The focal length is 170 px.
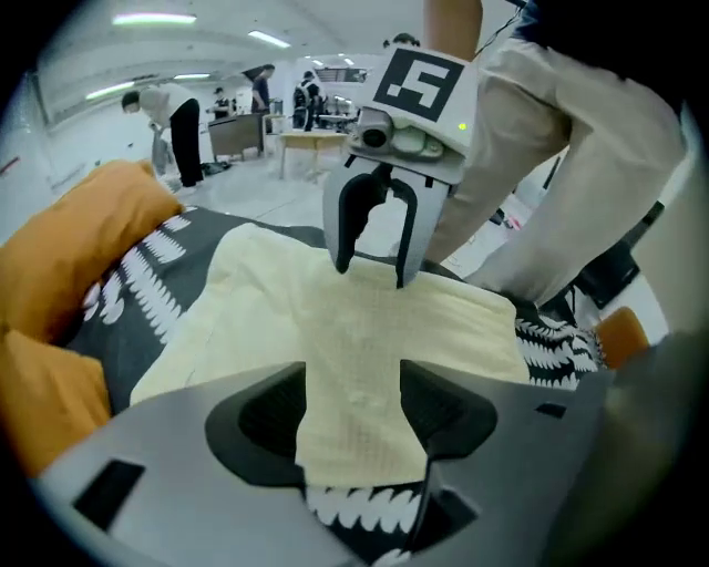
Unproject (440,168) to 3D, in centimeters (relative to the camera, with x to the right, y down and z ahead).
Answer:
(6.7, -8.7, 10.6)

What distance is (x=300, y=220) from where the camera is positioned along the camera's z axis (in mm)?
1109

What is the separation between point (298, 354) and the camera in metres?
0.148

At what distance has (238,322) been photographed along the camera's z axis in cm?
15.5

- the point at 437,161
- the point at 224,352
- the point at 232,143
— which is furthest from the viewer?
the point at 232,143

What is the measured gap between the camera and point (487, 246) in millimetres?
1363

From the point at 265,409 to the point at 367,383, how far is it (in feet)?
0.373

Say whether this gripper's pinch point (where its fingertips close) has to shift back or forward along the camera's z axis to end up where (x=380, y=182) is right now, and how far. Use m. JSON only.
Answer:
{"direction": "forward", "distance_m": 0.026}

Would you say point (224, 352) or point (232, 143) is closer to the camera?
point (224, 352)

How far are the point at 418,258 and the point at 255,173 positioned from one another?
2.449 meters

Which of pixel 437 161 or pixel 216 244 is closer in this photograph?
pixel 437 161

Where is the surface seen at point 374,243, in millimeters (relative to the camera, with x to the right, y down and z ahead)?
(141, -251, 1056)

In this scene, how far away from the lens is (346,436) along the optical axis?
112 millimetres

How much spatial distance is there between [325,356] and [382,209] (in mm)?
1462

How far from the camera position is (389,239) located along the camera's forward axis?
110.7cm

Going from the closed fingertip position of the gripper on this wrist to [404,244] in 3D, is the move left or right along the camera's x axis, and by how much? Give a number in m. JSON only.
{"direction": "right", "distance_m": 0.034}

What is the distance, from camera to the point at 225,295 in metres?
0.171

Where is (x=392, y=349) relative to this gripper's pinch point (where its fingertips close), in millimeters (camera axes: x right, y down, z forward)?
(31, 13, 46)

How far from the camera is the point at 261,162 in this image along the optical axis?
2081 millimetres

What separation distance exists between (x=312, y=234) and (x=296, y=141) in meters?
1.746

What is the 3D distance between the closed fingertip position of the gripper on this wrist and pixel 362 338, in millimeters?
48

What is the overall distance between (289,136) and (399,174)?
1.934 meters

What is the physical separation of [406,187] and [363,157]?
0.045 meters

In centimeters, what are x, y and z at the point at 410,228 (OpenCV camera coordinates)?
(4.6, -4.3, 12.7)

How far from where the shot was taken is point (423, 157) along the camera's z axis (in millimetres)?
107

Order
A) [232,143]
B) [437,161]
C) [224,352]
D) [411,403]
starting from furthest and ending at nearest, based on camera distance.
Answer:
1. [232,143]
2. [224,352]
3. [437,161]
4. [411,403]
